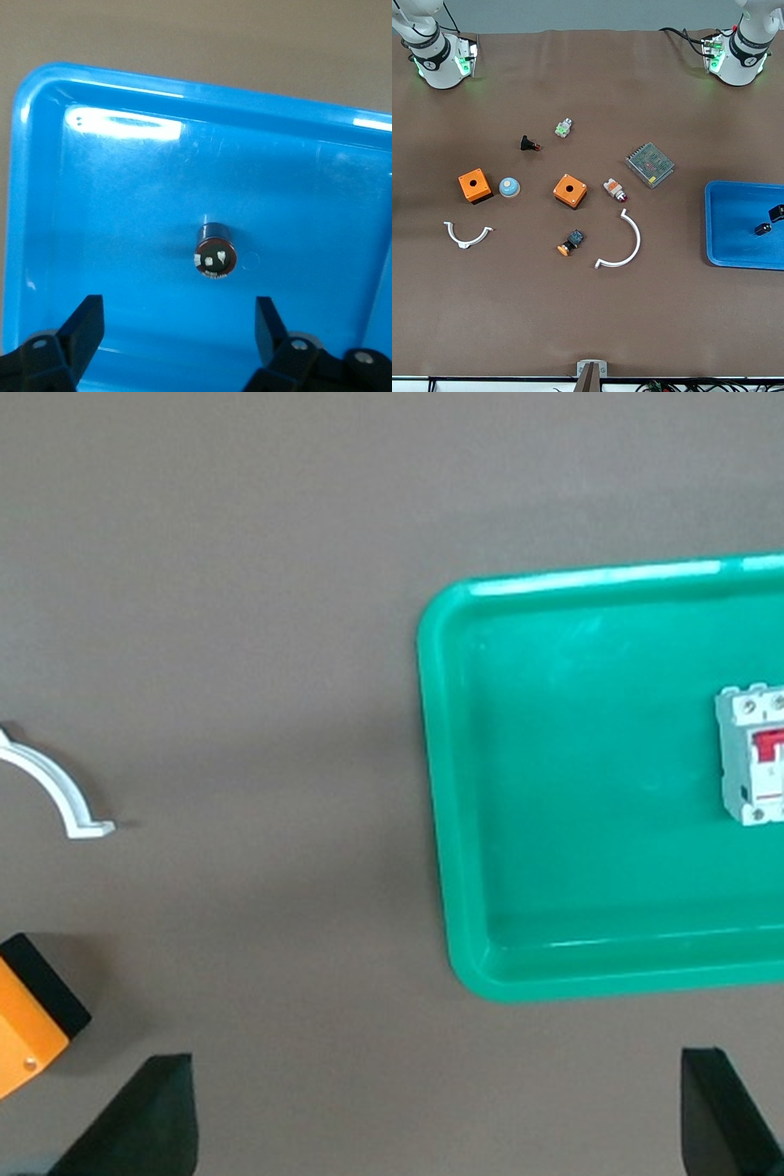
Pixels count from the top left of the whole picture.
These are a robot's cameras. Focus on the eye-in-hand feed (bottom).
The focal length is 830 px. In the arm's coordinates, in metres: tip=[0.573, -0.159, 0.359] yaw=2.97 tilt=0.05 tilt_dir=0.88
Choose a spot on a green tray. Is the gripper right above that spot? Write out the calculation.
Green tray: at (488, 954)
Spot straight below the gripper: (483, 766)
Gap right in the image: about 0.002 m
Gap up in the image: about -0.120 m
Image right, in the arm's axes = (cos(yaw), sin(yaw)) = (cos(2.97), sin(2.97)) = (-0.985, 0.171)
Image up, in the arm's axes = (-sin(yaw), cos(yaw)) = (-0.171, -0.985)
Move = gap right * image right + gap up * image up = 0.002 * (-0.985, 0.171) + (-0.120) * (-0.171, -0.985) = (0.019, 0.119) m
Target = tip + move = (0.573, -0.159) + (0.019, 0.119) = (0.592, -0.040) m
Length of the move = sqrt(0.019^2 + 0.119^2) = 0.121 m
Lined up (within 0.02 m)? 0.121 >= 0.02, so no
